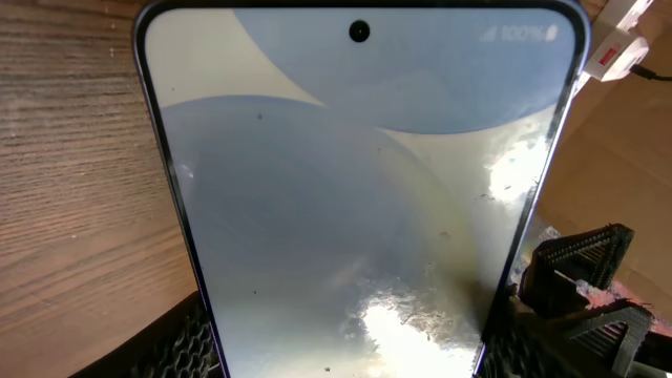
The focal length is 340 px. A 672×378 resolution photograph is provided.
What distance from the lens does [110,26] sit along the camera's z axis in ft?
0.40

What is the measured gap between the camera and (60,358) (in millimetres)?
232

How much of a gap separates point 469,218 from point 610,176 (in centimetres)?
85.1

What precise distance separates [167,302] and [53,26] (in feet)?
0.69

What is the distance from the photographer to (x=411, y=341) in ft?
0.30

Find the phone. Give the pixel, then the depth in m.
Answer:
(357, 200), 0.073 m

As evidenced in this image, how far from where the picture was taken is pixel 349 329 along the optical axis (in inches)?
3.59

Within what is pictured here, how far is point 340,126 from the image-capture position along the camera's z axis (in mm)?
65

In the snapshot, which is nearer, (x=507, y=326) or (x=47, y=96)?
(x=507, y=326)

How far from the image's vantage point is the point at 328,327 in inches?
3.59

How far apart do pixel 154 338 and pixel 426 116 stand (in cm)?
6.8

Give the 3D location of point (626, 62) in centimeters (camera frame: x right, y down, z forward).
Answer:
(31.8, -14.0, 37.1)

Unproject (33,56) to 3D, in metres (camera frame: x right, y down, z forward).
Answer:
(-0.104, -0.046, 0.115)

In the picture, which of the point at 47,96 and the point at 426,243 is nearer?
the point at 426,243

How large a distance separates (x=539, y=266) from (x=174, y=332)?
354 millimetres

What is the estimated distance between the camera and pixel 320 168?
6.9 cm

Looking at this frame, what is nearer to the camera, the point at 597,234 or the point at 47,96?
the point at 47,96

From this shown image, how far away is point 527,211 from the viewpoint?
73 mm

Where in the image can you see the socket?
(620, 43)
